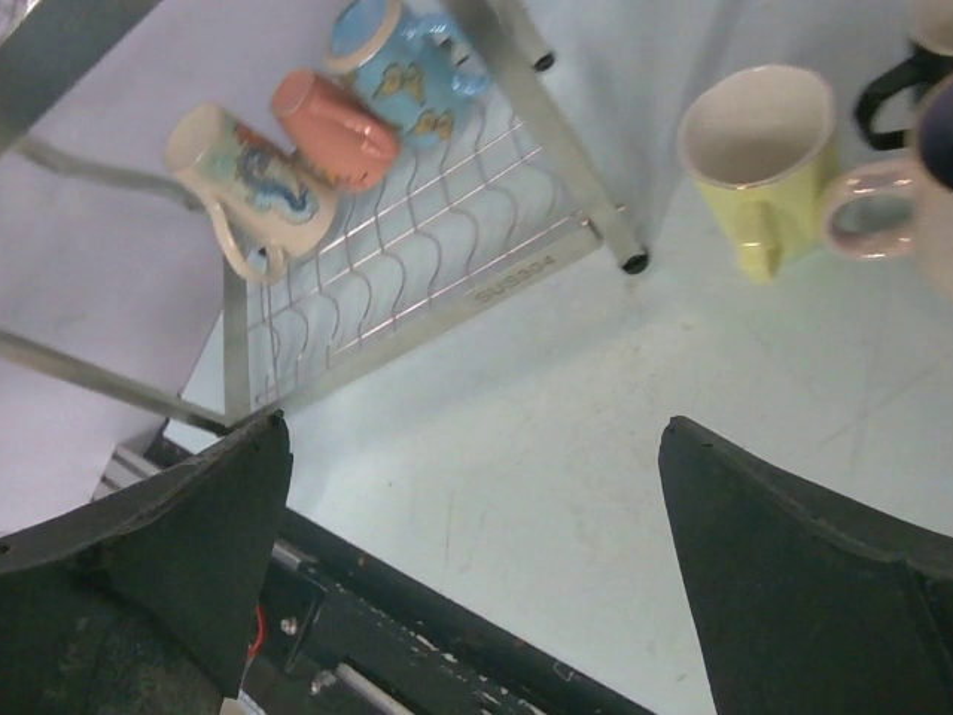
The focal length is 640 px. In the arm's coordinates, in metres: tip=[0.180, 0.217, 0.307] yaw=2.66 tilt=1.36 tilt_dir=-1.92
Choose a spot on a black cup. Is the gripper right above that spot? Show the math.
Black cup: at (928, 66)
Spot straight below the gripper: (740, 566)
Offset right in the picture ≈ 0.152 m
Offset up in the picture ≈ 0.227 m
Picture right, in the arm's axes = (cos(yaw), sin(yaw)) = (cos(2.66), sin(2.66)) = (-0.886, 0.463)
Picture up, in the arm's axes = (-sin(yaw), cos(yaw)) = (-0.463, -0.886)
Move = offset right * picture right + offset up * picture up = 0.152 * (-0.886, 0.463) + 0.227 * (-0.463, -0.886) = (-0.240, -0.131) m
Goal = tip + move = (0.180, 0.217) + (-0.240, -0.131) = (-0.060, 0.086) m
Distance to move = sqrt((-0.240)^2 + (-0.131)^2) = 0.273 m
Lined up (within 0.02 m)? 0.273 >= 0.02, so no
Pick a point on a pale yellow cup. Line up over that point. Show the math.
Pale yellow cup: at (757, 148)
Spot straight below the gripper: (740, 566)
Offset right in the picture ≈ 0.064 m
Offset up in the picture ≈ 0.236 m
Picture right, in the arm's axes = (cos(yaw), sin(yaw)) = (cos(2.66), sin(2.66)) = (-0.886, 0.463)
Picture up, in the arm's axes = (-sin(yaw), cos(yaw)) = (-0.463, -0.886)
Move = offset right * picture right + offset up * picture up = 0.064 * (-0.886, 0.463) + 0.236 * (-0.463, -0.886) = (-0.166, -0.179) m
Goal = tip + move = (0.180, 0.217) + (-0.166, -0.179) = (0.014, 0.038) m
Distance to move = sqrt((-0.166)^2 + (-0.179)^2) = 0.244 m
Lined up before the move (within 0.02 m)? 0.244 >= 0.02, so no
